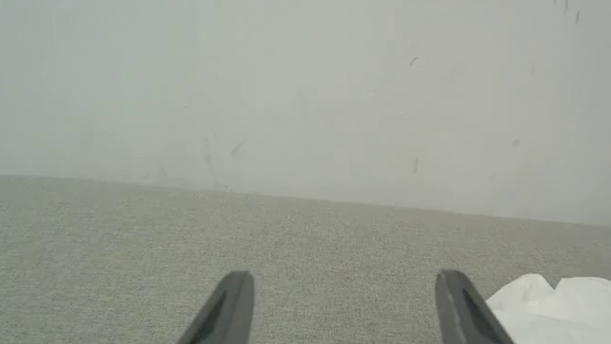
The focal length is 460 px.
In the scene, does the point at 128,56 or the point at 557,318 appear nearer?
the point at 557,318

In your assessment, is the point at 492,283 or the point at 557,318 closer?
the point at 557,318

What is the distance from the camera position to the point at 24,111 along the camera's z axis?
597 millimetres

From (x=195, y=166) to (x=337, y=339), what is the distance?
40.6 cm

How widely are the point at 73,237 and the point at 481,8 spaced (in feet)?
1.50

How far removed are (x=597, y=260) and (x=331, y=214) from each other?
233 mm

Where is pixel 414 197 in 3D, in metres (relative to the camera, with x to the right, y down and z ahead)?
(0.146, 0.036, 0.619)

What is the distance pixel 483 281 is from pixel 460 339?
0.27m

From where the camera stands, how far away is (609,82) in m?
0.54

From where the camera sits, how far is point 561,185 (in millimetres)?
599

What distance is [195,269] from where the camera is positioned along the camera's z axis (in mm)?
321

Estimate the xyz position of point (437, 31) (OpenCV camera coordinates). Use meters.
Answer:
(0.149, -0.158, 0.527)

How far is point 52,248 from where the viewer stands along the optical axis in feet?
1.12

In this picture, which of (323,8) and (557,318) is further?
(323,8)

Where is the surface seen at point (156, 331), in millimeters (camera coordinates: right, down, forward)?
(-83, 89, 263)

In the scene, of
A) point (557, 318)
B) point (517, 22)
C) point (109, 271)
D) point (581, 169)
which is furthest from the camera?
point (581, 169)

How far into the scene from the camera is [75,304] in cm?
28.3

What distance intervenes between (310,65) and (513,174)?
0.30 m

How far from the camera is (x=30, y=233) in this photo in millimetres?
361

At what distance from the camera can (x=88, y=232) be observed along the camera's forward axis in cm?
36.7

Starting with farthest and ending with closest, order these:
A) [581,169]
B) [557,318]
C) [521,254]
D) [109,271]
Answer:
[581,169] > [521,254] > [109,271] > [557,318]

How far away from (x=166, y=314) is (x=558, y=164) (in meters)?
0.53

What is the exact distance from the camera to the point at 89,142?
61.1 cm
